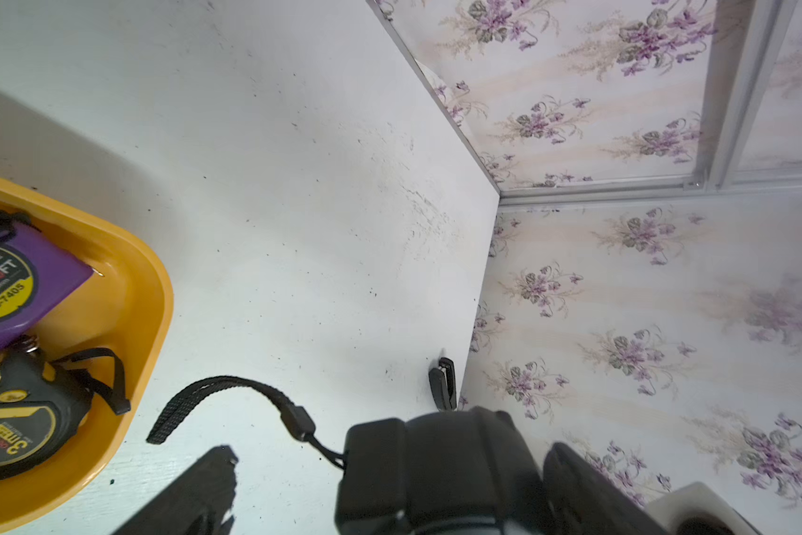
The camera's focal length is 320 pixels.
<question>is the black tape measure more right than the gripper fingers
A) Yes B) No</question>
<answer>B) No</answer>
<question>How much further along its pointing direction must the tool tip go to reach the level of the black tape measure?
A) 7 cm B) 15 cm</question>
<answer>A) 7 cm</answer>
